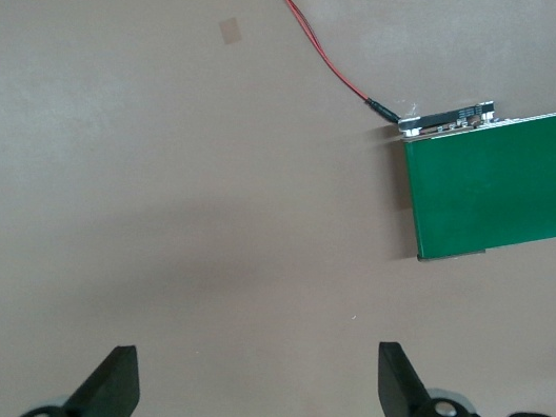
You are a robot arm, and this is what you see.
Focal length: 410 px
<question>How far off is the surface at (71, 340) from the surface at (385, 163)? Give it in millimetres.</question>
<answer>about 554 mm</answer>
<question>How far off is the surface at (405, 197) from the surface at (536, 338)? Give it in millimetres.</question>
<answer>about 295 mm</answer>
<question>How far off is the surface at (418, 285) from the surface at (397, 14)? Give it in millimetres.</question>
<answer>about 372 mm</answer>
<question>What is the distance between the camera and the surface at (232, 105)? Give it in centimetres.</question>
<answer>about 54.8 cm</answer>
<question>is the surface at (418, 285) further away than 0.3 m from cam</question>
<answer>yep</answer>
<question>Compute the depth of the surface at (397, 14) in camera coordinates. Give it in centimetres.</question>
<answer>about 50.5 cm</answer>
